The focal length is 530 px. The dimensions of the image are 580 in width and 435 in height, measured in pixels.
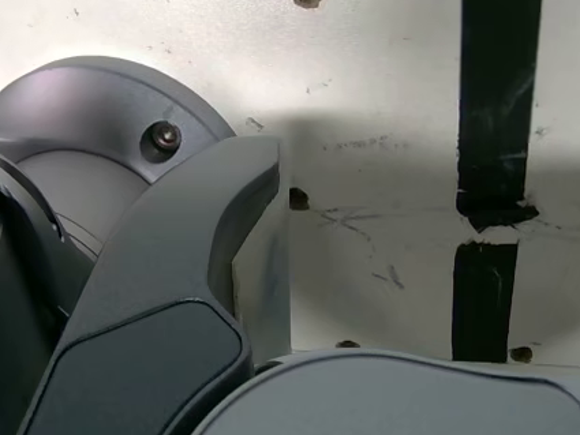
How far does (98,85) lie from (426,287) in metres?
0.13

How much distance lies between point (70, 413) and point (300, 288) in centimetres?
13.9

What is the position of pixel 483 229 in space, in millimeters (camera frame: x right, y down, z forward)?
(62, 4, 172)

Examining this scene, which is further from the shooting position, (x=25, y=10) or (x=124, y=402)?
(x=25, y=10)

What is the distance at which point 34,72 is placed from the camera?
0.520 ft

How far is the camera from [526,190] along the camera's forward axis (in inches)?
6.39

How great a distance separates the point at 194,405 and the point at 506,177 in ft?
0.42

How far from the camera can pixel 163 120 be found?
155 mm

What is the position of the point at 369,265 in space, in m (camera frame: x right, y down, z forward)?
(0.027, 0.017, 0.188)

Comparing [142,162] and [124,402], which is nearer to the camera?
[124,402]

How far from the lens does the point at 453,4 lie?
13.8 centimetres

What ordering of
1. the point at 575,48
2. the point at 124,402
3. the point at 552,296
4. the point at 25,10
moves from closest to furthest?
the point at 124,402 → the point at 575,48 → the point at 25,10 → the point at 552,296

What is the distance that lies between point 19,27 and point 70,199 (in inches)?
2.58

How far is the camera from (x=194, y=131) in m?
0.15

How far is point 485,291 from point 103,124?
13.6cm

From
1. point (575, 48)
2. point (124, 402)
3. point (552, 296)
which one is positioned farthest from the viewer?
point (552, 296)

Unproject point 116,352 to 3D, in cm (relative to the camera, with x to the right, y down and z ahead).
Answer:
(-2.3, 1.8, 6.9)

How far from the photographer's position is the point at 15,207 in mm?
103

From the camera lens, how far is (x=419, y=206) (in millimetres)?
172

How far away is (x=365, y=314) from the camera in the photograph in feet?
0.66

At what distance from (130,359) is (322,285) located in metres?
0.13

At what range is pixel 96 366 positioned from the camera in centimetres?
6.8
